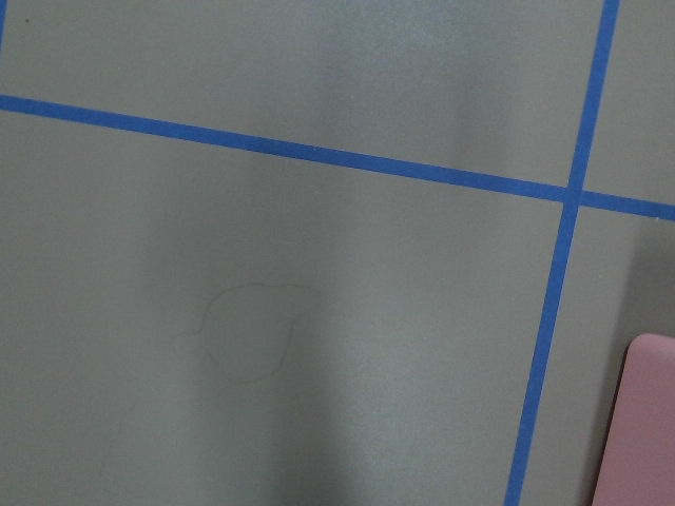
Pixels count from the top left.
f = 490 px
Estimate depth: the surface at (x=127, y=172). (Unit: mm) About 332 millimetres.
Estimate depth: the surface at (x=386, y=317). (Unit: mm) About 330 millimetres.
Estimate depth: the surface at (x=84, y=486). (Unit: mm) About 345 millimetres.
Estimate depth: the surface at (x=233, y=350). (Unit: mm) About 336 millimetres.
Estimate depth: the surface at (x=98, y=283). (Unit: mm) About 337 millimetres.
